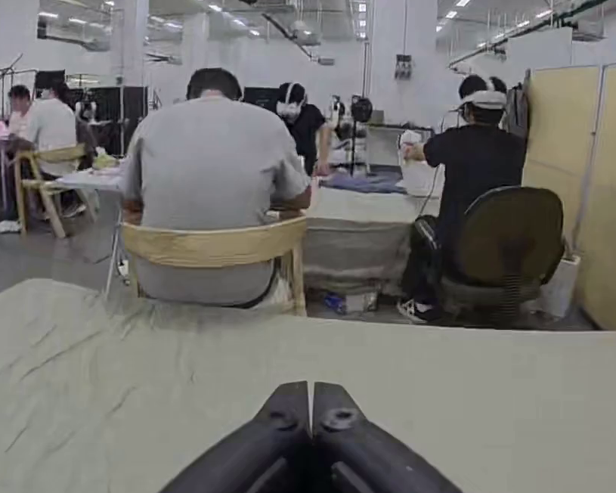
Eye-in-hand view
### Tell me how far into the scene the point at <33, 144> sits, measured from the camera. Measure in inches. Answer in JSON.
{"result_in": 109.6}

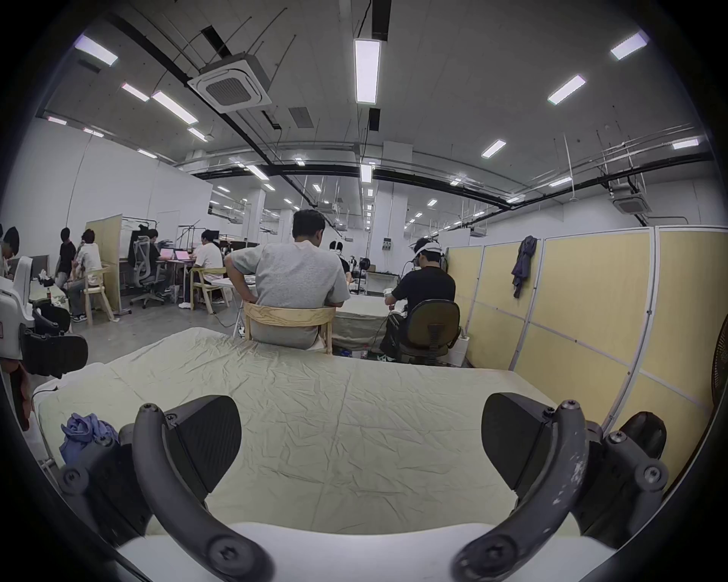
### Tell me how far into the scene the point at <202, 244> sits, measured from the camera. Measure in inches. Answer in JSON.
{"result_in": 109.6}

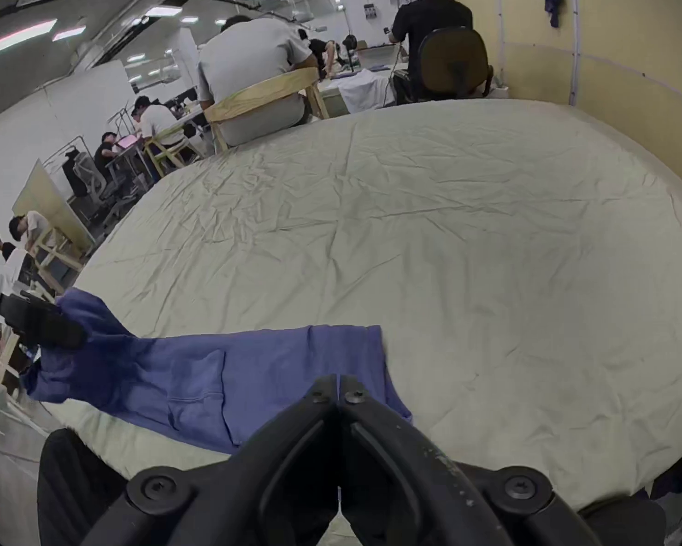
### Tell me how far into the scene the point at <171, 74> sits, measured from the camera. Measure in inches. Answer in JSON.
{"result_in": 194.5}

